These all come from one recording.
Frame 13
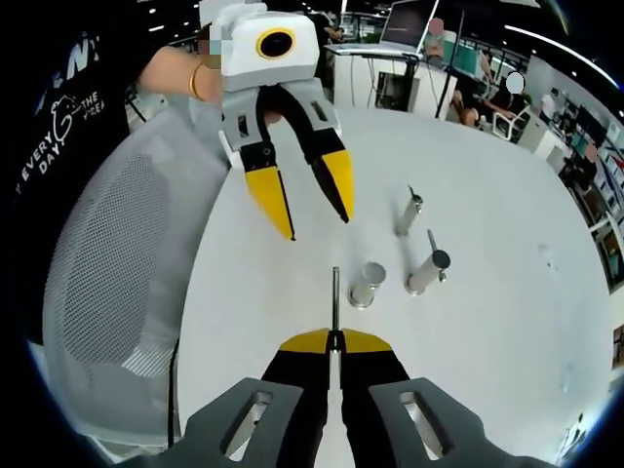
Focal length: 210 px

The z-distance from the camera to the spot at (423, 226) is two hundred fifty-three millimetres.
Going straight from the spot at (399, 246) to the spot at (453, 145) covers three hundred forty-nine millimetres.
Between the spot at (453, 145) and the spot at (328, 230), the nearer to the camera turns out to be the spot at (328, 230).
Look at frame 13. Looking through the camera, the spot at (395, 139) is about three hundred seventy-four millimetres away.
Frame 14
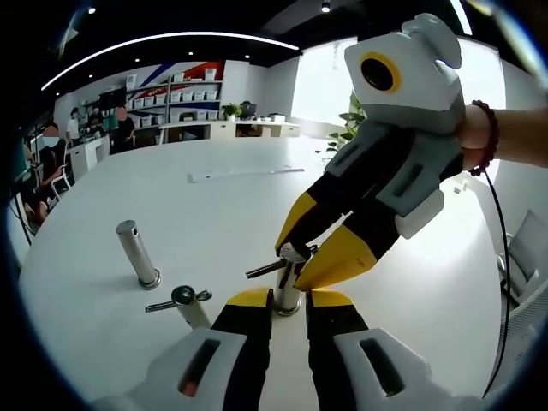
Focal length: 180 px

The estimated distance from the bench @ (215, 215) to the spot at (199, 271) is one hundred six millimetres.
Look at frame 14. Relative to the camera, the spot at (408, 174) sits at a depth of eighty-four millimetres.
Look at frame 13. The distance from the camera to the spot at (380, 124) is four hundred thirteen millimetres.
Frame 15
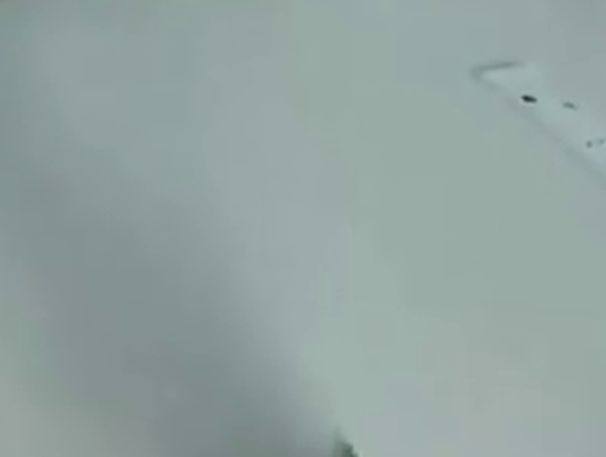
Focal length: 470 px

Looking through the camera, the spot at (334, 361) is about one hundred forty-seven millimetres away.
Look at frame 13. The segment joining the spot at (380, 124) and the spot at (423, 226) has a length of two hundred ninety-four millimetres.
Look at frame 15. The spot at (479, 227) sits one hundred ninety-one millimetres from the camera.
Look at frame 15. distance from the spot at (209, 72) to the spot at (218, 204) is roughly one hundred ten millimetres
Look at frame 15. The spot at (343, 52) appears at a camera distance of two hundred eighty-four millimetres.
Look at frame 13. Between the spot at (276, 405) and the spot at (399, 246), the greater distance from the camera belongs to the spot at (399, 246).
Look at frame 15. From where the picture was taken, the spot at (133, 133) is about two hundred twenty-three millimetres away.
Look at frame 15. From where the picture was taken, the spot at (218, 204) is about one hundred ninety-one millimetres away.
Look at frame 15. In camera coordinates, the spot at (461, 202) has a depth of two hundred millimetres.
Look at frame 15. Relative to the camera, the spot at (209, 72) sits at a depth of two hundred sixty-two millimetres.
